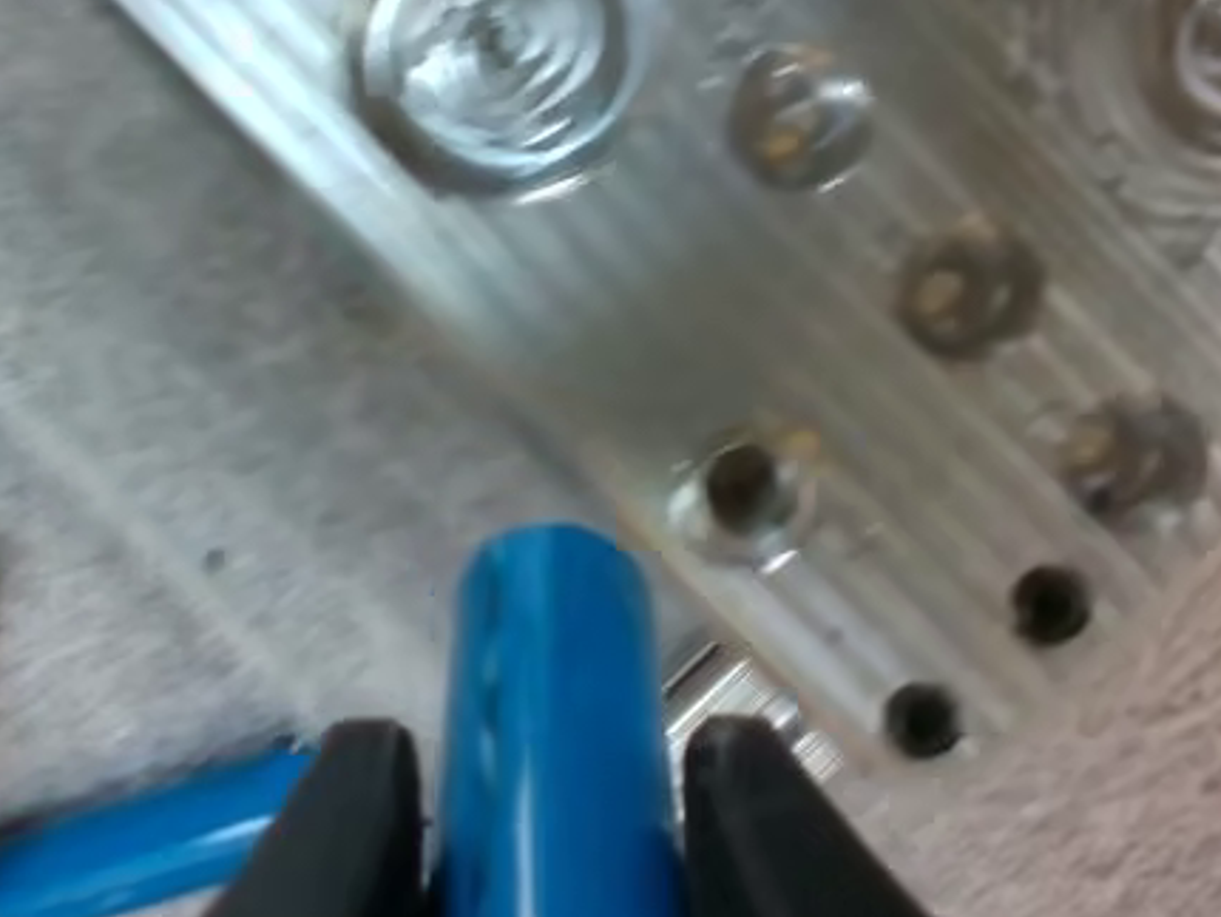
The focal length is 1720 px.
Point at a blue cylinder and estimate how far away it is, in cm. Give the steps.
Pixel: (129, 855)
Endpoints: (117, 803), (149, 906)
Size in the image = √((149 − 117)² + (906 − 803)²) = 108 px
Real size ≈ 1.7 cm
Depth = focal length × real size / size in the image = 1720 × 1.7 / 108 = 27.1 cm
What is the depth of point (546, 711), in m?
0.12
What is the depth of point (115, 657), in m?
0.29
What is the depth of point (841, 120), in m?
0.22
